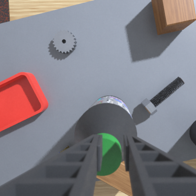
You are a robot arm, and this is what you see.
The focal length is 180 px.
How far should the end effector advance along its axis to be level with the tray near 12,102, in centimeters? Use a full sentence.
For the fingertips to be even with the tray near 12,102, the arm must advance 17.4 cm.
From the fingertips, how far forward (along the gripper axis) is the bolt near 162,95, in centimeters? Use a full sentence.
The bolt near 162,95 lies ahead of the gripper tips, along the gripper axis, by 15.7 cm.
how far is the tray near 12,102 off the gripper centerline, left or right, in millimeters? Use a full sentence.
Centering the tool tip on the tray near 12,102 calls for a sideways translation of 169 mm to the left.
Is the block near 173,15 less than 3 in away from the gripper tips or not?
No.
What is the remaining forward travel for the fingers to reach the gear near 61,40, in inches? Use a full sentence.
The remaining forward travel before the fingers are even with the gear near 61,40 is 6.4 in.
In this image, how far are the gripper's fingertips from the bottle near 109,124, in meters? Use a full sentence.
From the fingertips, the distance to the bottle near 109,124 comes to 0.032 m.
